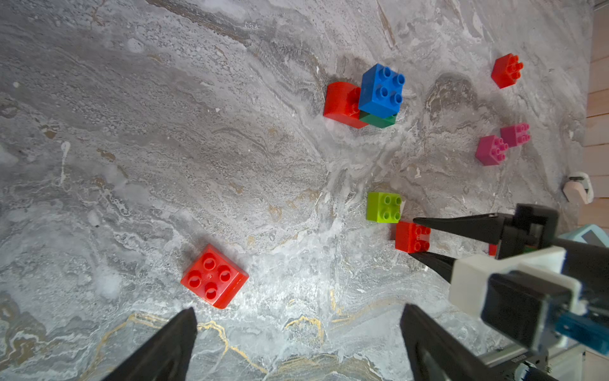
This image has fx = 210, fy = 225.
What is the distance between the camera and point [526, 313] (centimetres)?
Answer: About 10.9 centimetres.
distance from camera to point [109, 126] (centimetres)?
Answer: 15.9 centimetres, roughly.
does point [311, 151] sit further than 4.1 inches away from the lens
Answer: Yes.
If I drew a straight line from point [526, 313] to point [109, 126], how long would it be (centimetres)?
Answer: My estimate is 28.1 centimetres.
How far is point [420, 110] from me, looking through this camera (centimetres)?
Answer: Close to 27.8 centimetres.
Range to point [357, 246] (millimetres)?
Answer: Depth: 246 millimetres.
